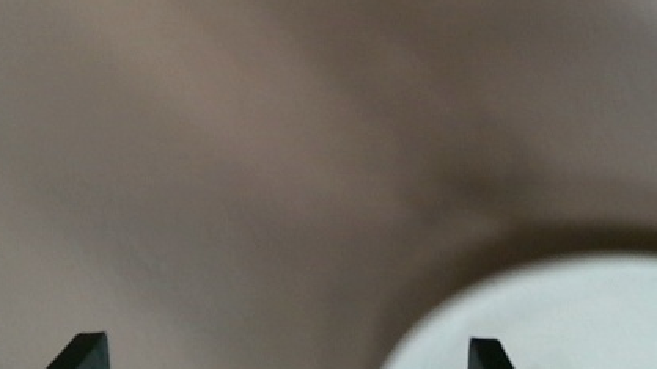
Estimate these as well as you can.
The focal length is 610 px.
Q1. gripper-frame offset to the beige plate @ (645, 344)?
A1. You'd move 0.130 m to the right, 0.030 m down and 0.062 m forward.

